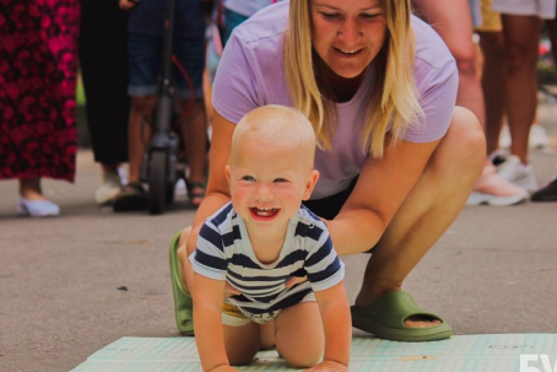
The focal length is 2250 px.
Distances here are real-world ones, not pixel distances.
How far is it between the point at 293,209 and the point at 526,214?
5566 mm

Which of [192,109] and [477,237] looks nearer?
[477,237]

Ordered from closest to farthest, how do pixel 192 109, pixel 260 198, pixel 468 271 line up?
pixel 260 198 < pixel 468 271 < pixel 192 109

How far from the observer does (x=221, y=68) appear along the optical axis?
5.80 m

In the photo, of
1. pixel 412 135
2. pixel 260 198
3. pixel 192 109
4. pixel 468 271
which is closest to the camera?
pixel 260 198

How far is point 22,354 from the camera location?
584cm

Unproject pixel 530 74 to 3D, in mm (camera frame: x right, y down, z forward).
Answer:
(1302, -576, 11608)

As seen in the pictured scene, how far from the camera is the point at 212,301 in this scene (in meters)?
5.04

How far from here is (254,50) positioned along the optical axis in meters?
5.72

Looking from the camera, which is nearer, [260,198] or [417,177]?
[260,198]

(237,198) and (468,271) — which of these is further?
(468,271)

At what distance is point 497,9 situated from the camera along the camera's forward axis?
449 inches

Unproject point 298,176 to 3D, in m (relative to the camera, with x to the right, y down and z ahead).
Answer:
(0.04, -0.02, 4.84)

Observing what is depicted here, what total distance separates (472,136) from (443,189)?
162 millimetres

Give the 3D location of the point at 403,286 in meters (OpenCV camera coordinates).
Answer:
(0.41, 0.33, 7.47)

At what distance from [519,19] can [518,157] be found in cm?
72

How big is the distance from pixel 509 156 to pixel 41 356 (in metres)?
6.15

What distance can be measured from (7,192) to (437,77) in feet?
24.7

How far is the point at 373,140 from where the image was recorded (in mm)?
5716

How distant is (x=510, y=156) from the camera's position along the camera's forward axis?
1162cm

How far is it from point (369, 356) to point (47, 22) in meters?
5.36

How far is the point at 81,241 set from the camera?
9.33m

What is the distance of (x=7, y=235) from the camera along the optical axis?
9681mm
